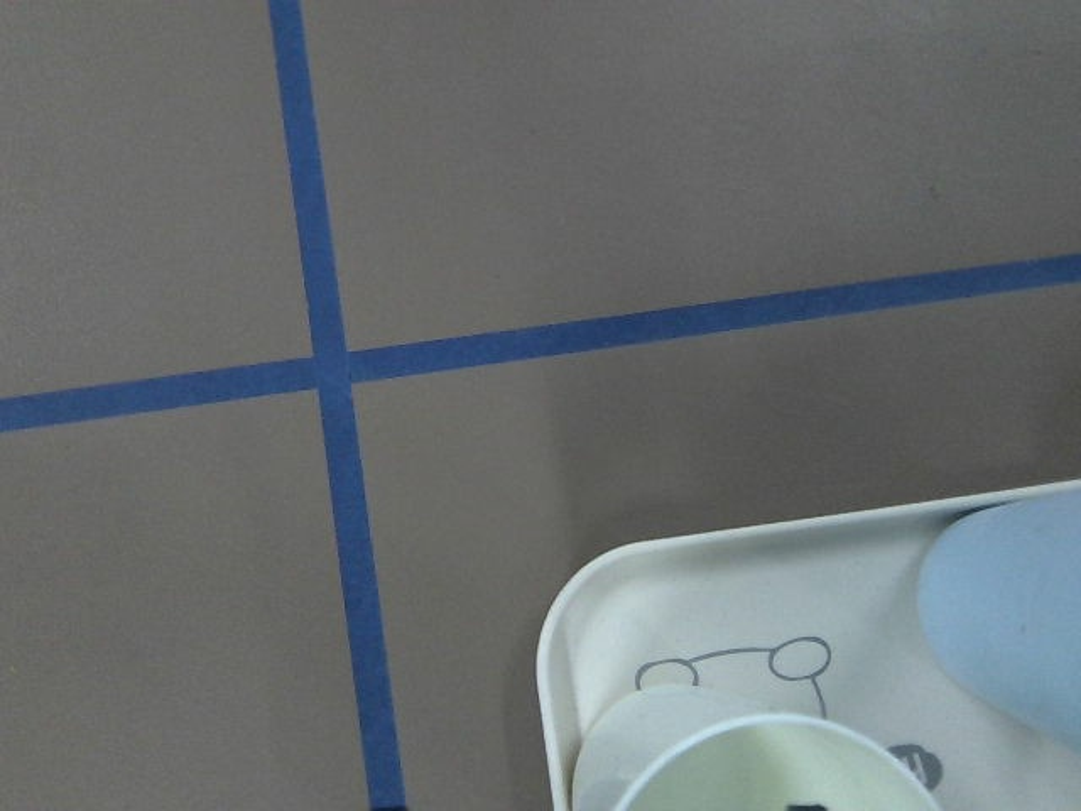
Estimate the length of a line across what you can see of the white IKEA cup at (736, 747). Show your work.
Real size ≈ 7.9 cm
Opposite edges: (581, 747), (880, 747)
Apparent size = 880 − 581 = 299 px
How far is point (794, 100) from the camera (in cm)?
26.6
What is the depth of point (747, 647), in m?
0.235
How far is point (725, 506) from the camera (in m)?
0.244
